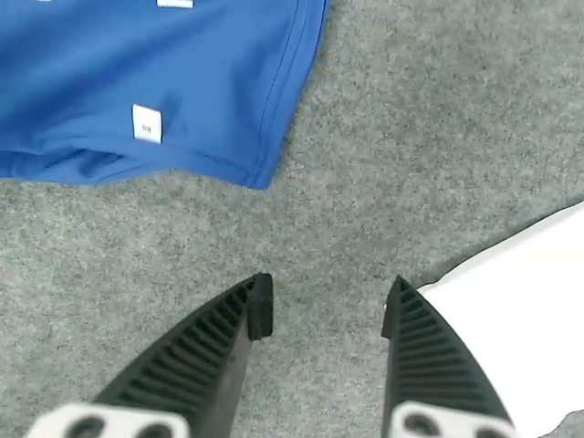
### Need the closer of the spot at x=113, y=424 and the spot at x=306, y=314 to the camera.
The spot at x=113, y=424

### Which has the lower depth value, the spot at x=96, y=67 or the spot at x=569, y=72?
The spot at x=96, y=67

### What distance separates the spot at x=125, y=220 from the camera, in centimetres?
25.2 cm

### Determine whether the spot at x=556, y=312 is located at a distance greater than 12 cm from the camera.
Yes

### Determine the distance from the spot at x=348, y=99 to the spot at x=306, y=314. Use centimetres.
14.4 cm

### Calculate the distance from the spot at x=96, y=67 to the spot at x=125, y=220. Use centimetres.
8.8 cm

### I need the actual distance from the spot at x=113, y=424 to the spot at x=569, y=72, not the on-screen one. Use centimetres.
32.8 cm

